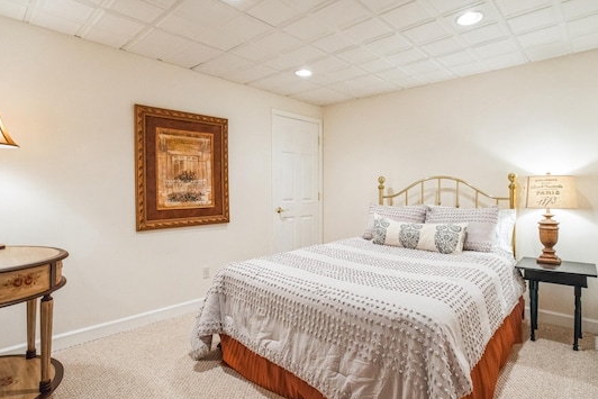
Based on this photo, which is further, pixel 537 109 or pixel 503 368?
pixel 537 109

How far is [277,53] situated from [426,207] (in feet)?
6.53

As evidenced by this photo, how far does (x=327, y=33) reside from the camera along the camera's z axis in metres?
2.51

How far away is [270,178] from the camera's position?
4.10 metres

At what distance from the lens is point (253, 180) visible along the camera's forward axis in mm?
3941

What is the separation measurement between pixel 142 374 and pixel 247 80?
9.20ft

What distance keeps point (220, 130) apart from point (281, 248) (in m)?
1.61

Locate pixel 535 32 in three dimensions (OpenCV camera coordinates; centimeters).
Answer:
(174, -123, 239)

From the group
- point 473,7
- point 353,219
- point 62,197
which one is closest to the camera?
point 473,7

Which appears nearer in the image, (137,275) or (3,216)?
(3,216)

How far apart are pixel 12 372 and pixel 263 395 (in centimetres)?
147

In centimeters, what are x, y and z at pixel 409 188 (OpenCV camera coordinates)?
(126, -13, 381)

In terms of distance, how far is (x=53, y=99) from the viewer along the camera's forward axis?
263 centimetres

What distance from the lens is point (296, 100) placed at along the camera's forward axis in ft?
14.4

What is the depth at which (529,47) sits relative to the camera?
2.66 metres

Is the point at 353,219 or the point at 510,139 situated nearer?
the point at 510,139

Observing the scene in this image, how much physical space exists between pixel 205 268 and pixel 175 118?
59.1 inches

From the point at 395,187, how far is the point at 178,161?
240 cm

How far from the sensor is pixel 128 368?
7.84ft

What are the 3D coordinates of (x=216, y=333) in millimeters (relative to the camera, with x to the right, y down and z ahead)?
(-559, 913, 2386)

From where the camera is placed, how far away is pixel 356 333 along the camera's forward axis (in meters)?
1.63

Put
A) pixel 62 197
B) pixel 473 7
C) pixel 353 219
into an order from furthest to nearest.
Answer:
pixel 353 219, pixel 62 197, pixel 473 7

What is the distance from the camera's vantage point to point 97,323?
2.88m
